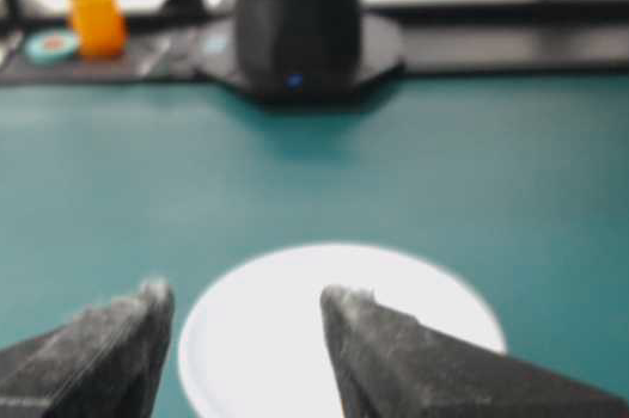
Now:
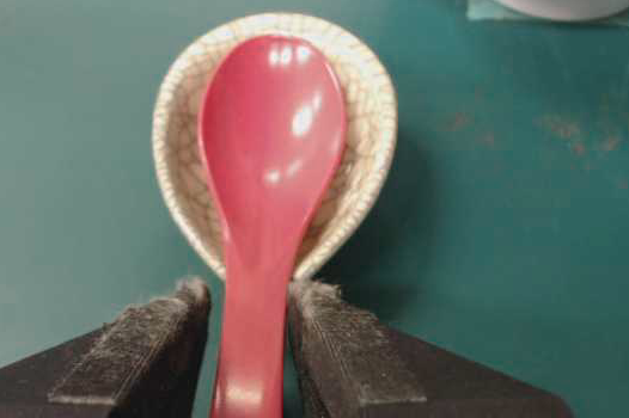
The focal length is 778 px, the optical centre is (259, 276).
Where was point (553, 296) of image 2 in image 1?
out of view
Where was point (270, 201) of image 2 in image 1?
out of view
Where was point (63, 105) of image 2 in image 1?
out of view
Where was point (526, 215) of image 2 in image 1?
out of view
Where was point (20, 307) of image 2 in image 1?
out of view
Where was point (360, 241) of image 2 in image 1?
out of view
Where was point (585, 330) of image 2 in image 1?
out of view
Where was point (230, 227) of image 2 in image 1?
out of view
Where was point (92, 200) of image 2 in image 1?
out of view
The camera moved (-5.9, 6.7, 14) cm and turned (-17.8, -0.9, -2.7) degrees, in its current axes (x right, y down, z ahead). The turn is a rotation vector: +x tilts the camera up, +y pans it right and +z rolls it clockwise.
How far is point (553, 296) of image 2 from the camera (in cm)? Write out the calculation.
In image 1: out of view, so can't triangulate
Depth by eye ≈ 20.2 cm
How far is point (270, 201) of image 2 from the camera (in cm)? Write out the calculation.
In image 1: out of view, so can't triangulate
Depth by eye ≈ 19.3 cm
